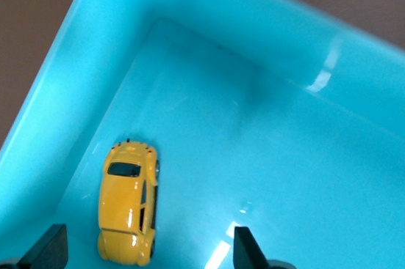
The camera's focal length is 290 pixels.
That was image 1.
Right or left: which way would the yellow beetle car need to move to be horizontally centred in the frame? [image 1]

right

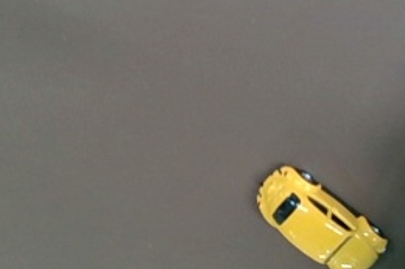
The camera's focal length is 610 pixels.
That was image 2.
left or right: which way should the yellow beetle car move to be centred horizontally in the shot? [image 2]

left

